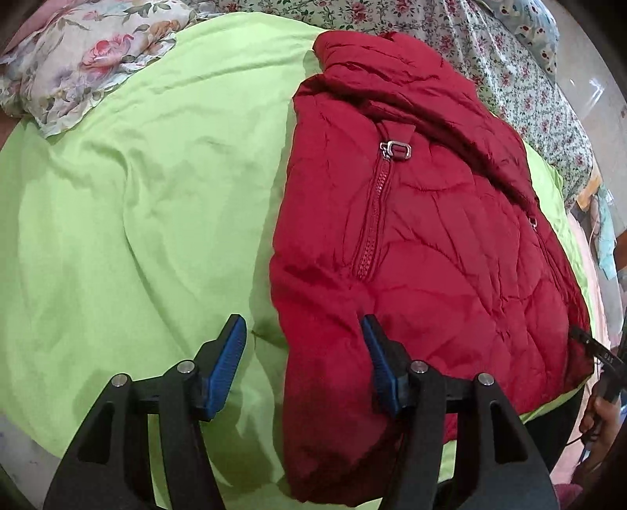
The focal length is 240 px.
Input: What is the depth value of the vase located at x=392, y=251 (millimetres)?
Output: This photo doesn't show any vase.
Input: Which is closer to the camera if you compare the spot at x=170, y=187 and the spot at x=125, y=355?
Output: the spot at x=125, y=355
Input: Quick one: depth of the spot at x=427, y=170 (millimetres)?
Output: 207 mm
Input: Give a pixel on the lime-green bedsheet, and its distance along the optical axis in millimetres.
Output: x=137, y=220, 149 mm
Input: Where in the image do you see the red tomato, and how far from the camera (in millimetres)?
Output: This image doesn't seem to have a red tomato in it.
